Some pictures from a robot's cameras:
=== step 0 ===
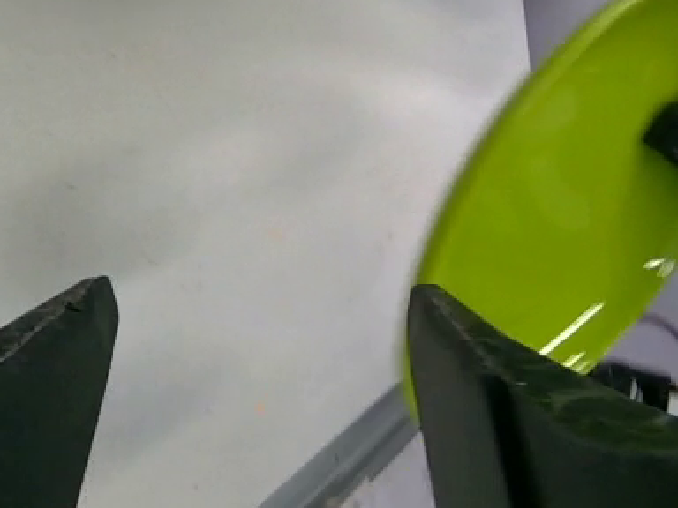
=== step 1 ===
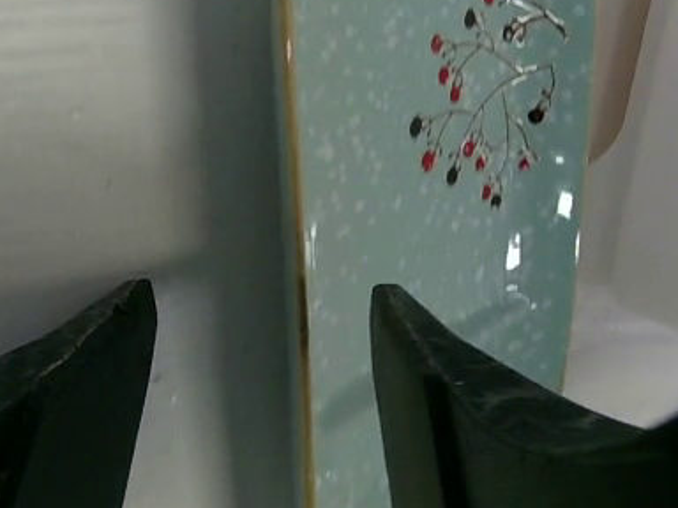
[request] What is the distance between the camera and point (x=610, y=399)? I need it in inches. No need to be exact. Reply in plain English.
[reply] 15 inches or so.
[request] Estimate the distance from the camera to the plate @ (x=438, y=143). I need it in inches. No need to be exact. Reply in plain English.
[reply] 8 inches or so.
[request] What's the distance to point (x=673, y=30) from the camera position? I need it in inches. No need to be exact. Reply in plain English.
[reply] Somewhere near 10 inches.
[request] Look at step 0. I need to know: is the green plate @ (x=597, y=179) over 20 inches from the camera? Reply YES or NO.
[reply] NO
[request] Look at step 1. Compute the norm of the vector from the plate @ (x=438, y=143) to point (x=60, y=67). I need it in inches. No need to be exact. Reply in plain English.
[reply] They're about 4 inches apart.
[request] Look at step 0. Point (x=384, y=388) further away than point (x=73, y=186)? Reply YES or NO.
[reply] YES
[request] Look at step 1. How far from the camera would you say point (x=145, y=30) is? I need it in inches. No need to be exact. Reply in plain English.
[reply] Around 5 inches.
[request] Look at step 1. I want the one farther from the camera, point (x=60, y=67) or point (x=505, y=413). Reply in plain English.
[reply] point (x=60, y=67)
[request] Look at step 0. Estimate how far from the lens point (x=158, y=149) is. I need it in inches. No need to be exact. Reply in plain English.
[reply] Looks like 13 inches.
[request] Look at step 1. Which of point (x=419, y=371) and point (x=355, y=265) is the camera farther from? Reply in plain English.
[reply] Farther: point (x=355, y=265)
